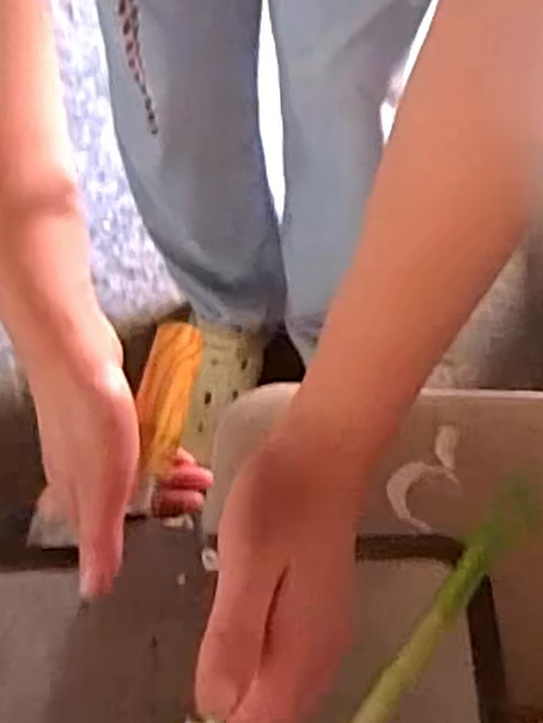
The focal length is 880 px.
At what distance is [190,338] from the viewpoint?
500mm

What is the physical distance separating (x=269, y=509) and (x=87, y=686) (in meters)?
0.169

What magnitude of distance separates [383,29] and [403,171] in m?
0.318

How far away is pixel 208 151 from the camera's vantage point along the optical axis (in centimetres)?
73.9

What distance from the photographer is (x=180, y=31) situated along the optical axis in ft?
2.121

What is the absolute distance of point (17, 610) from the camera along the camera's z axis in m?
0.439

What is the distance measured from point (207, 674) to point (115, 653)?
0.139 metres

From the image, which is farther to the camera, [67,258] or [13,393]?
[13,393]

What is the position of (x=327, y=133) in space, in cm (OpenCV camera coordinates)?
(4.4, -18.1, 70.4)

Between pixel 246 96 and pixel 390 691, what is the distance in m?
0.503

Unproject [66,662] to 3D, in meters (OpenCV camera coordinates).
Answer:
(-0.102, 0.150, 0.431)

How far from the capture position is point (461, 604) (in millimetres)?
443

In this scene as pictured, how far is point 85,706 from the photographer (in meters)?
0.421

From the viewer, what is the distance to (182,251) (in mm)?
896

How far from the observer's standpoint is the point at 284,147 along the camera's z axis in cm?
83.3

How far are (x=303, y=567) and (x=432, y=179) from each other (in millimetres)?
158

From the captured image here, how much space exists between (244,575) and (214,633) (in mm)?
24

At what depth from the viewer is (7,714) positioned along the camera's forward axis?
0.420 meters

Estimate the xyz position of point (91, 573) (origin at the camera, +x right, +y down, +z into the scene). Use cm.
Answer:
(-8.6, 10.2, 41.7)
